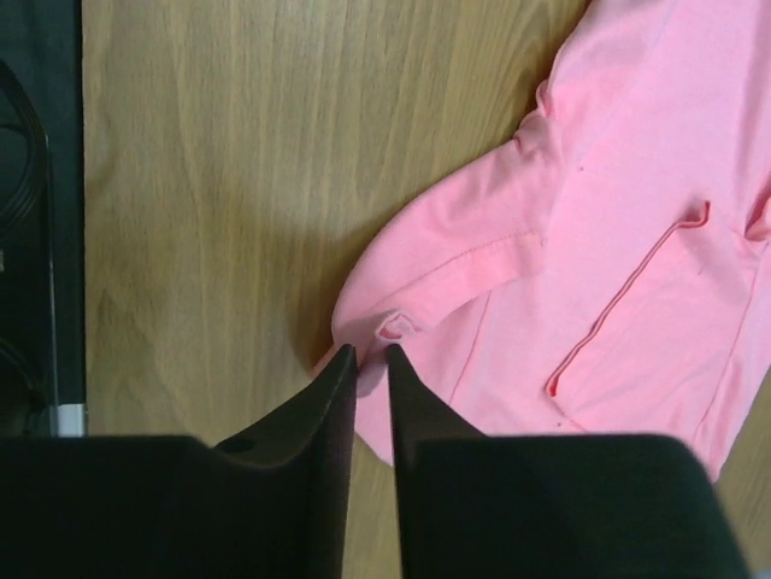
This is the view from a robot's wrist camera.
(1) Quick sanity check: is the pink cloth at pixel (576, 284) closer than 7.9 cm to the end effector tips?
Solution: No.
